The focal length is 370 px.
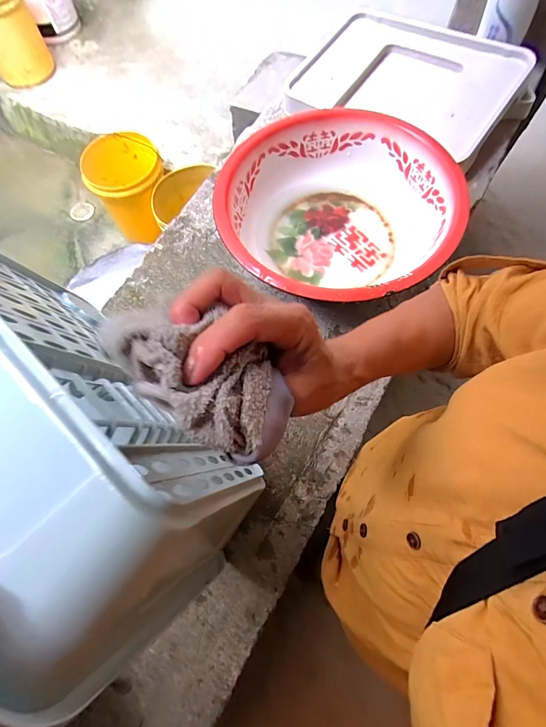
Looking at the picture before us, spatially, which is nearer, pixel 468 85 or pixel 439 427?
pixel 439 427

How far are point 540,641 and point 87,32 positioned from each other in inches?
117.28

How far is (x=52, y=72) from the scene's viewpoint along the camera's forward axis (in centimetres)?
190.7

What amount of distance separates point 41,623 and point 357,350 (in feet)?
0.81

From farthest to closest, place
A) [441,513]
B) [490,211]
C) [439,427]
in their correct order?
[490,211], [439,427], [441,513]

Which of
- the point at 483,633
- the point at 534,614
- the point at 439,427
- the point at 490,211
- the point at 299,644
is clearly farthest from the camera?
the point at 490,211

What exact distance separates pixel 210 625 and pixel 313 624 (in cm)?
77.4

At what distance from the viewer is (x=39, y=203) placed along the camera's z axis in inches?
73.27

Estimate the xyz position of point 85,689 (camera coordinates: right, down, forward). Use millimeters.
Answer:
(-109, 190, 216)

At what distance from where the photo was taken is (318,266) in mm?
613

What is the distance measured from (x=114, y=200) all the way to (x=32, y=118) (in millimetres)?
903

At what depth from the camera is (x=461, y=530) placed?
251 mm

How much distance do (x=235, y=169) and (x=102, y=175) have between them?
132.7 cm

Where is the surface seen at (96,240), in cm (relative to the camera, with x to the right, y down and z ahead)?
(-84.5, -59.0, 177.5)

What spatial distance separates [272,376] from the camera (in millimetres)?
202

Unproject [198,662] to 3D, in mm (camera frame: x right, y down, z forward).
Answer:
(-88, 356, 440)

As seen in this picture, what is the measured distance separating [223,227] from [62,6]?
2.43 metres

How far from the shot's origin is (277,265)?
614 mm

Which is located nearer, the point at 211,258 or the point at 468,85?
the point at 211,258

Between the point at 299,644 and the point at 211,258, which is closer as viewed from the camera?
the point at 211,258

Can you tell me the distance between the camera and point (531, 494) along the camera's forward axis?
217 mm

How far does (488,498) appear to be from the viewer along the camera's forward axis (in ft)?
0.78

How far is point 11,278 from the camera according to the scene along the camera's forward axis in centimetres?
39.9
